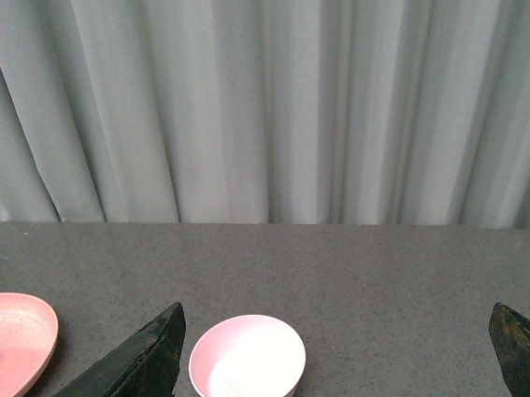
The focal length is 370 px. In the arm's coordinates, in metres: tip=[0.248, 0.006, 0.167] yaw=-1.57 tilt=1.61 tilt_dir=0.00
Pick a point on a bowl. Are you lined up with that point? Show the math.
Bowl: at (248, 367)
Where the gripper would land, going straight down: below the picture
Offset right in the picture: about -0.074 m
Offset up in the picture: about 0.233 m
Picture right, in the arm's axes = (cos(yaw), sin(yaw)) = (cos(-1.57), sin(-1.57)) = (0.001, -1.000)
Picture up, in the arm's axes = (-sin(yaw), cos(yaw)) = (1.000, 0.001)
Move = offset right * picture right + offset up * picture up = -0.074 * (0.001, -1.000) + 0.233 * (1.000, 0.001) = (0.233, 0.074) m
New position = tip + move = (0.248, 0.006) + (0.233, 0.074) = (0.481, 0.080) m
Distance to move = sqrt(0.233^2 + 0.074^2) = 0.244 m
Lined up (within 0.02 m)? 0.244 >= 0.02, so no
